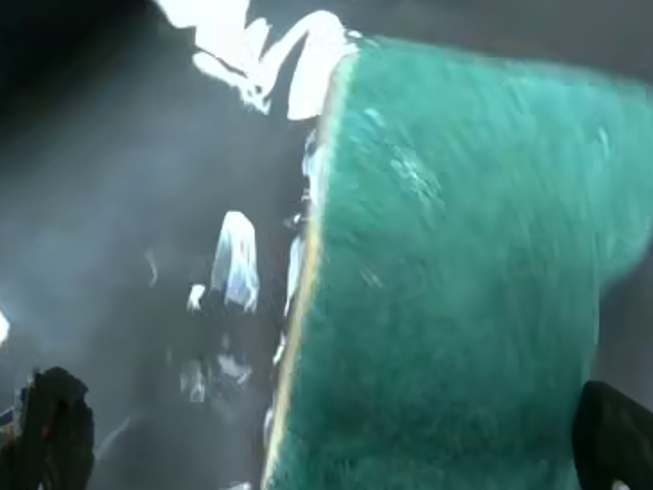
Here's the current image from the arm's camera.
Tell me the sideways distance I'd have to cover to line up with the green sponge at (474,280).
Right by 22 millimeters.
